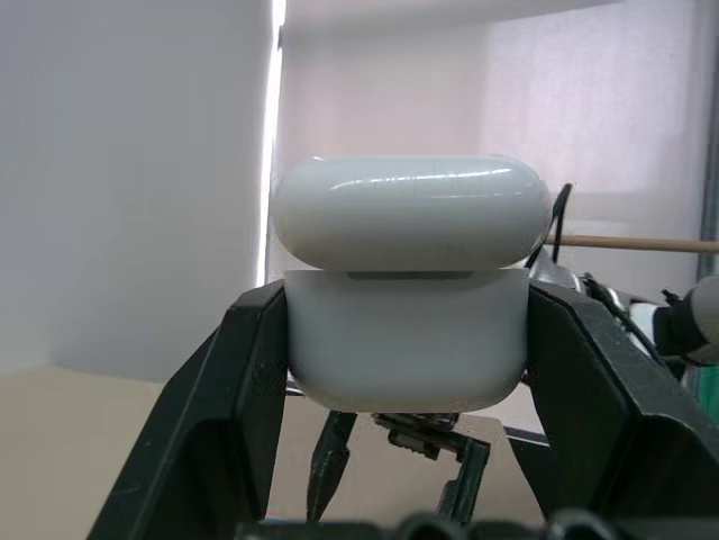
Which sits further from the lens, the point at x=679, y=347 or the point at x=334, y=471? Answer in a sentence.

Of the point at x=334, y=471 and the point at x=679, y=347, the camera is farther from the point at x=679, y=347.

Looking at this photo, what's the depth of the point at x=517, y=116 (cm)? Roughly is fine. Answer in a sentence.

Seen from the camera, the point at x=517, y=116 lies at a depth of 102 centimetres.

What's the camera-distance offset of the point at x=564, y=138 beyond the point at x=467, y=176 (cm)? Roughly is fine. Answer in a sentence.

Compared with the point at x=467, y=176, the point at x=564, y=138 is farther from the lens by 91 centimetres.

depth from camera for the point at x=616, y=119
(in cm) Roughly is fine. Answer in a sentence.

The range from the camera to the point at x=616, y=119 is 96 centimetres.

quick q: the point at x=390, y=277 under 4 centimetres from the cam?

no

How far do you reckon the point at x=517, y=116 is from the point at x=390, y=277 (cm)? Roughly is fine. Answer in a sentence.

The straight-line distance between the point at x=517, y=116 and the point at x=390, y=277 is 106 centimetres.

